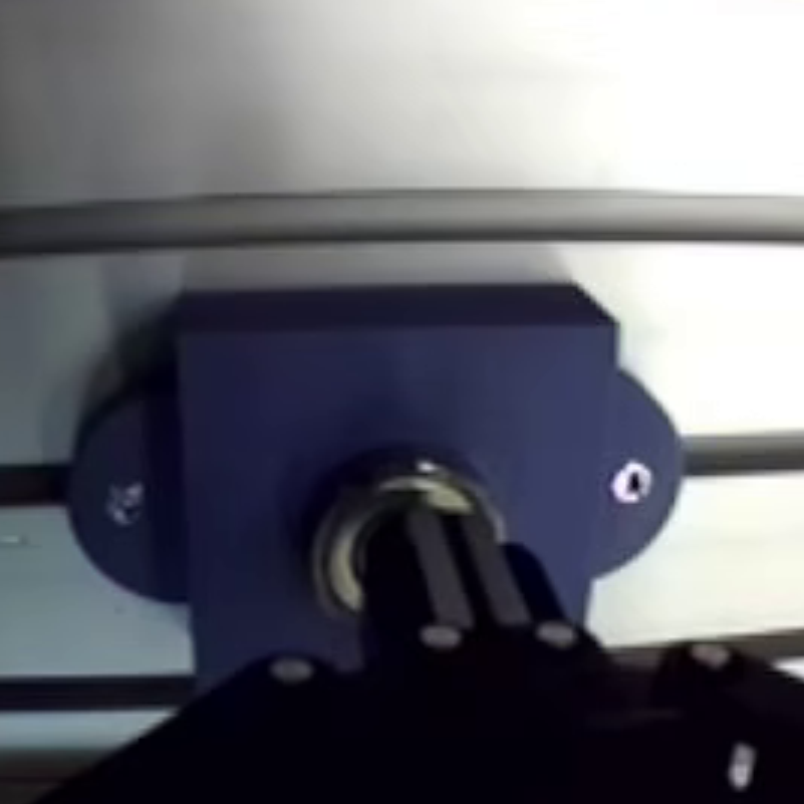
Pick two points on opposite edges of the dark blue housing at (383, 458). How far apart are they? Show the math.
Actual size ≈ 11.5 cm
Opposite edges: (68, 508), (666, 415)
Size in the image = √((666 − 68)² + (508 − 415)²) = 605 px
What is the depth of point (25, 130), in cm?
19.4
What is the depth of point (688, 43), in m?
0.19
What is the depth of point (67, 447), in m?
0.22
